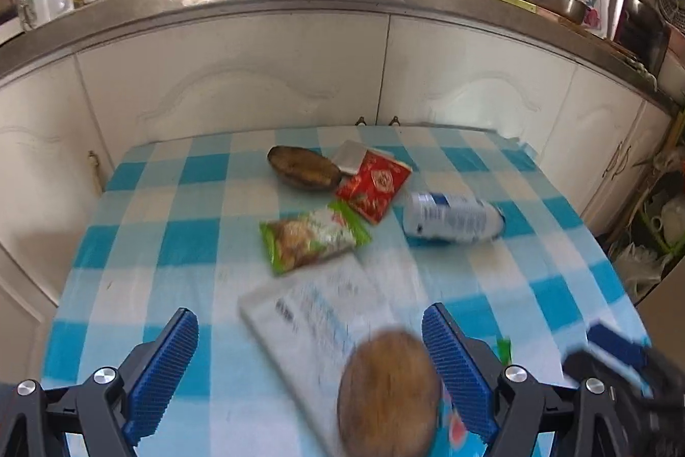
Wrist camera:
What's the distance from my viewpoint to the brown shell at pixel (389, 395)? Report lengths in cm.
It's roughly 15.0cm from the lens.
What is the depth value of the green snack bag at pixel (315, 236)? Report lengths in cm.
Estimated at 24.8cm.
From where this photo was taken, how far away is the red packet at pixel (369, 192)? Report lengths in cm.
Maybe 29.4cm.
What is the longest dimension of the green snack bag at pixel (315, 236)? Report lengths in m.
Around 0.084m, longest side.
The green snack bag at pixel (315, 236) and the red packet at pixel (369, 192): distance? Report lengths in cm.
About 8.0cm.
